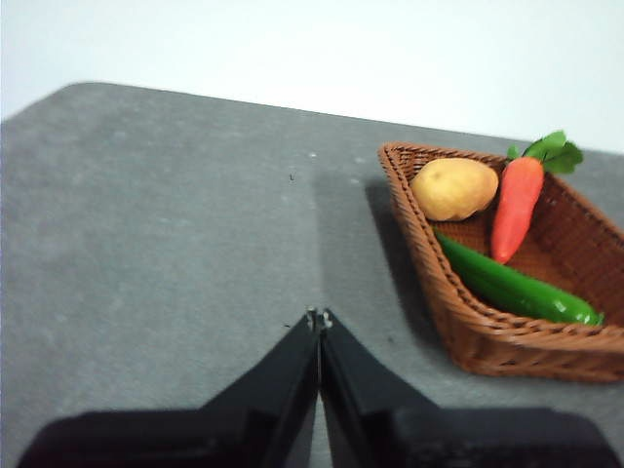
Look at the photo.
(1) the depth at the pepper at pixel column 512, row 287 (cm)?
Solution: 32.3 centimeters
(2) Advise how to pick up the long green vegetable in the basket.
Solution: Grip it gently across its narrow width near the middle and lift it straight up, clear of the basket's rim.
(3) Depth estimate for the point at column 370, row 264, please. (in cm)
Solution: 37.6 centimeters
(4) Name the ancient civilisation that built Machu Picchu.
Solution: The Inca
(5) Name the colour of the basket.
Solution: Brown
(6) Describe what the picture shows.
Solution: A dark gripper points over a grey surface, with a brown woven basket on the right holding a yellowish potato-like item, a red carrot- or pepper-like item with green leaves, and a long green vegetable.
